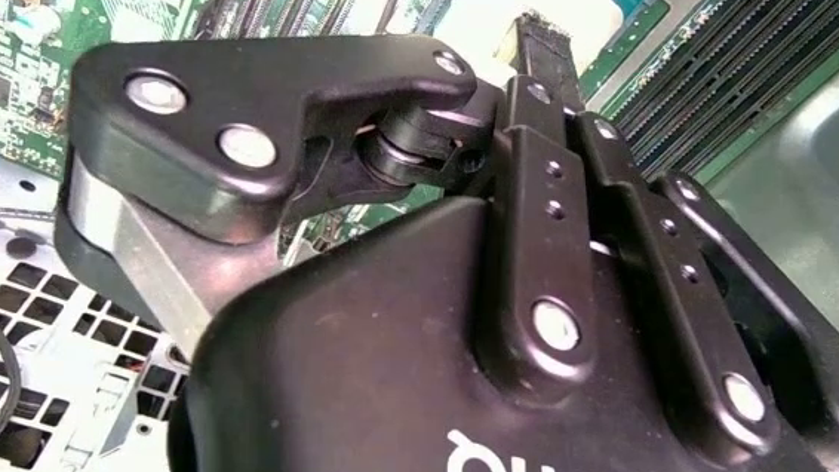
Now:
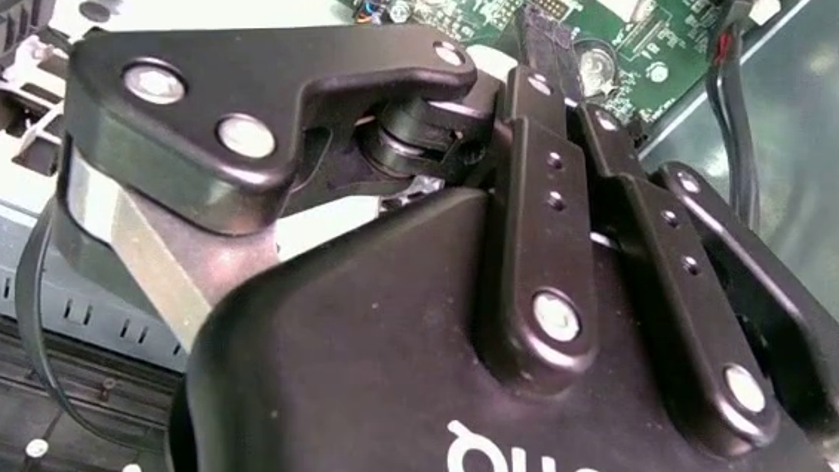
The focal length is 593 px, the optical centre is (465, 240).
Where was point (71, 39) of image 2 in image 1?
out of view
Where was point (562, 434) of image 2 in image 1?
on the gripper
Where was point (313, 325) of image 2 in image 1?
on the gripper
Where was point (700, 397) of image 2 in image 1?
on the gripper
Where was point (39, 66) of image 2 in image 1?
out of view
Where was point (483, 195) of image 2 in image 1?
on the gripper
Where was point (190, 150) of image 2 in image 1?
moved
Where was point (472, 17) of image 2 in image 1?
hidden
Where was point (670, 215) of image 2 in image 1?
on the gripper
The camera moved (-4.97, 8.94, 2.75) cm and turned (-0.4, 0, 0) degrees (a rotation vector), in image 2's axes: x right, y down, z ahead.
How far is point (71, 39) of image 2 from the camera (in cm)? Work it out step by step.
In image 1: out of view, so can't triangulate
Estimated depth ≈ 21.1 cm
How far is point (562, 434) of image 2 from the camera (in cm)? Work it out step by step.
In image 1: it moves with the camera, so can't triangulate
Estimated depth ≈ 6.0 cm
